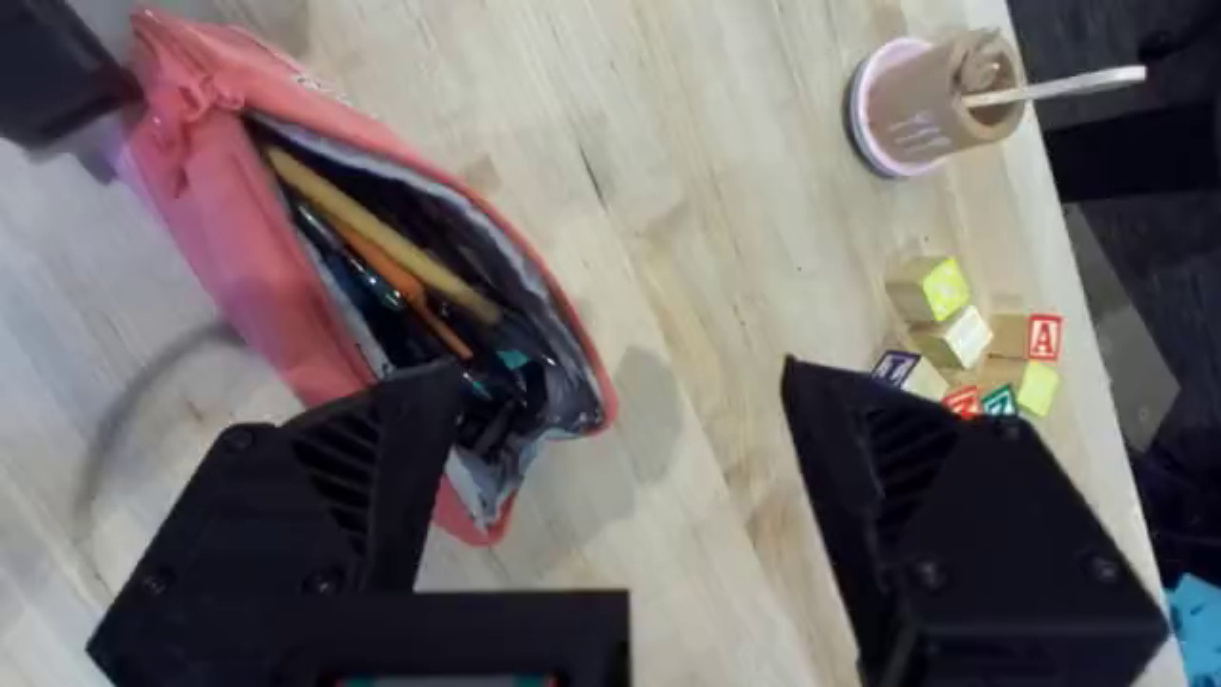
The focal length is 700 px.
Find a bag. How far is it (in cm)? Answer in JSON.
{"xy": [243, 117], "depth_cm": 22.7}
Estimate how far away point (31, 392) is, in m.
0.278
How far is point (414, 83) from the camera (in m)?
0.323
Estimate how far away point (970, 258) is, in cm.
46.3
